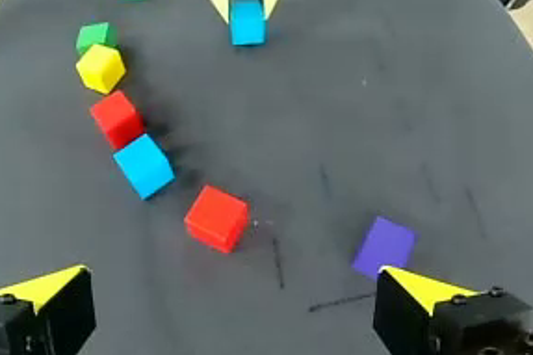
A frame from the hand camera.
> Find the true width of the red cube near column 218, row 218. [millimeters] No need to be exact. Say it as you would aloud.
thirty-five millimetres
> farther from camera: the red cube near column 218, row 218 or the yellow cube near column 101, row 65?
the yellow cube
> From this vantage point, how far off is the blue cube near column 143, row 158 (millimeters)? No need to be exact. Say it as you would aloud.
two hundred seventy-two millimetres
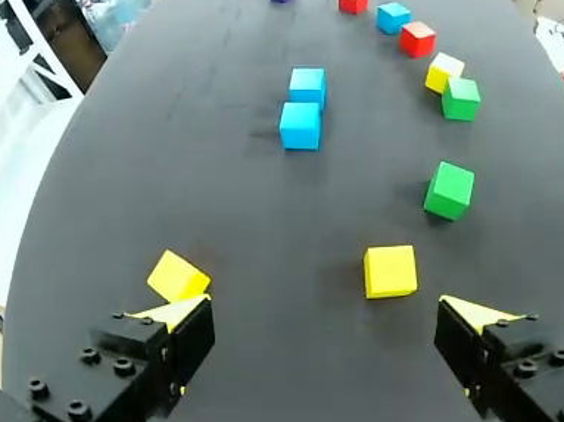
> Find the true width of the blue cube near column 301, row 121. [millimeters] No need to be exact. Say it as you would aloud.
thirty-four millimetres
> From this vantage point, how far off is the blue cube near column 301, row 121 (millimeters)? No need to be exact. Say it as you would aloud.
two hundred fifty-one millimetres
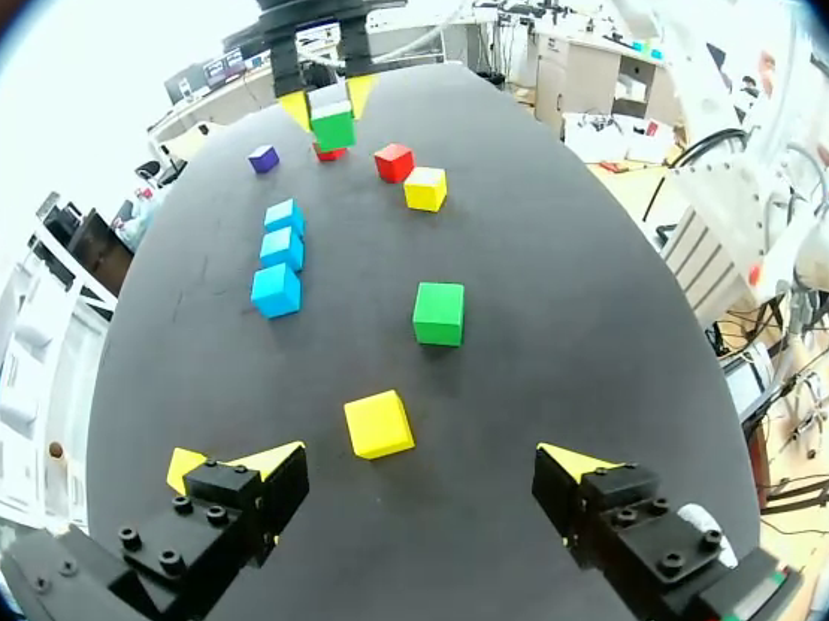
> Find the true width of the green cube near column 439, row 303. [millimeters] No need to be exact. Say it as you would aloud.
twenty-nine millimetres
> From this vantage point, how far off is the red cube near column 396, row 158 (millimeters)? No need to be exact. Say it as you would aloud.
two hundred eighty-six millimetres
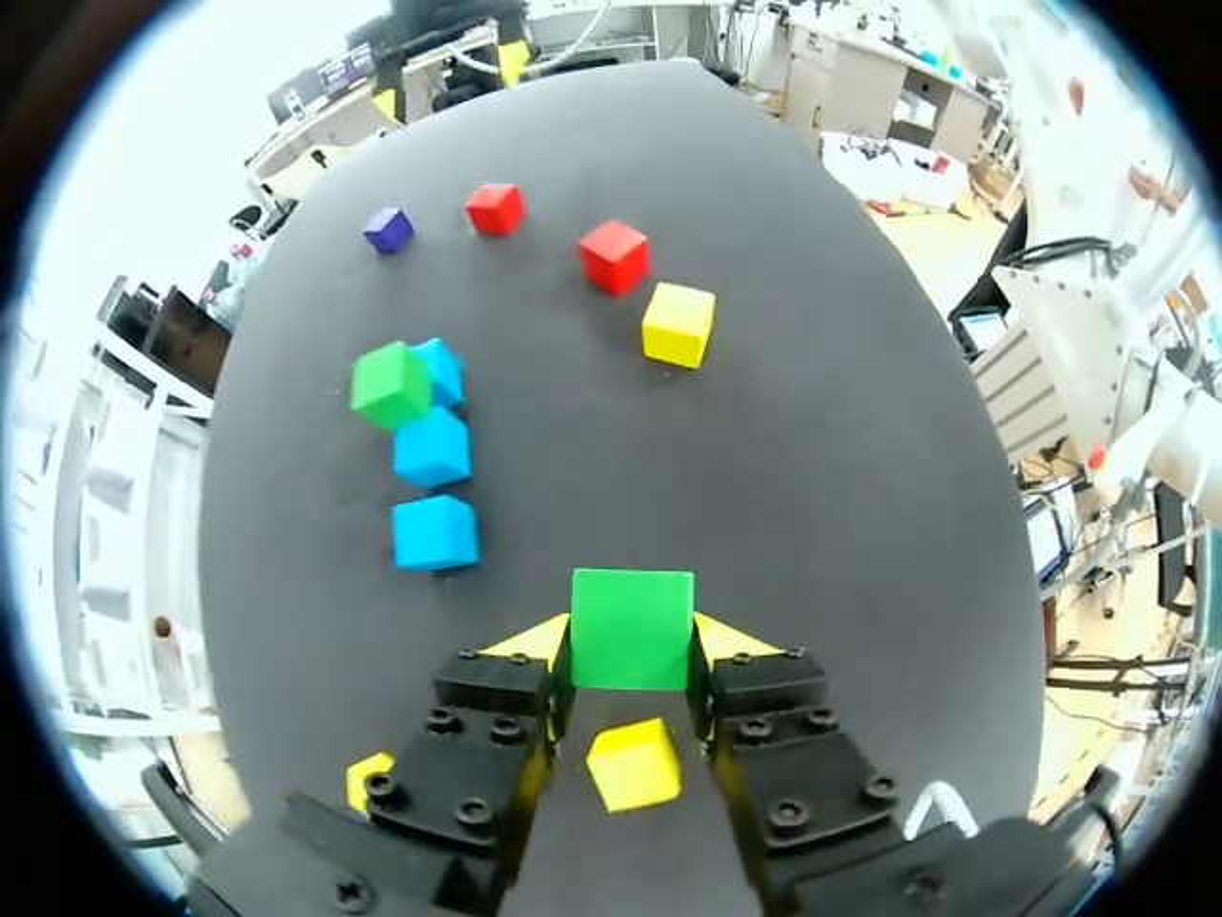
> Find the true width of the yellow cube near column 676, row 325. [millimeters] No need to be exact. Say it as you would aloud.
thirty-four millimetres
> From this vantage point, how far off is the red cube near column 613, row 249 (millimeters)? No need to be exact. Say it as you would aloud.
two hundred five millimetres
